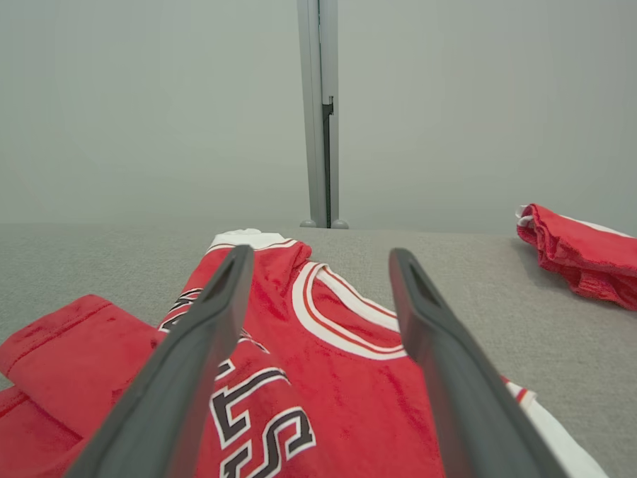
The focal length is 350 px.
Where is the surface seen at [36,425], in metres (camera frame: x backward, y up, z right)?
(-0.210, -0.115, -0.174)

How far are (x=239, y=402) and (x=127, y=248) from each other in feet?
1.019

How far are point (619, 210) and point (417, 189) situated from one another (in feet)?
1.268

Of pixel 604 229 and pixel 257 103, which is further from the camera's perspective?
pixel 257 103

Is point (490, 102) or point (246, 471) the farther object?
point (490, 102)

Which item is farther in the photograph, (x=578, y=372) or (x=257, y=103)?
(x=257, y=103)

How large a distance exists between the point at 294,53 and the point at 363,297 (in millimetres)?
500

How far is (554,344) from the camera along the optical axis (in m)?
0.257

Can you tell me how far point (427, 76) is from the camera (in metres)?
0.595

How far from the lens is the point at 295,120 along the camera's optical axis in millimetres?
672

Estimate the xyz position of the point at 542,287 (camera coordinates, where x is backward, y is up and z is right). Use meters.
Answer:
(-0.320, -0.045, 0.212)

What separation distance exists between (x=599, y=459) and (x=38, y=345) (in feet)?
1.149

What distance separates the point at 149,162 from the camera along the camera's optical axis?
770 millimetres

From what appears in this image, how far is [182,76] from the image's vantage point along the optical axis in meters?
0.670

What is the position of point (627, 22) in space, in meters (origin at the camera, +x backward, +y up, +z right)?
(-0.505, 0.338, 0.481)

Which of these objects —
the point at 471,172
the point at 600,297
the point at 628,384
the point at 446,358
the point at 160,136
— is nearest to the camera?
the point at 446,358

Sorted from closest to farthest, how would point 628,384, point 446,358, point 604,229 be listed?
point 446,358 < point 628,384 < point 604,229

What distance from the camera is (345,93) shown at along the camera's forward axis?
633mm

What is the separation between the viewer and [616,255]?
0.289 meters

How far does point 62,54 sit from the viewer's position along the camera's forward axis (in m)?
0.693

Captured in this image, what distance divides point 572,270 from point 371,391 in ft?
0.754

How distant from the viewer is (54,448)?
0.640ft

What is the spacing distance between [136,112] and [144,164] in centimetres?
11.1
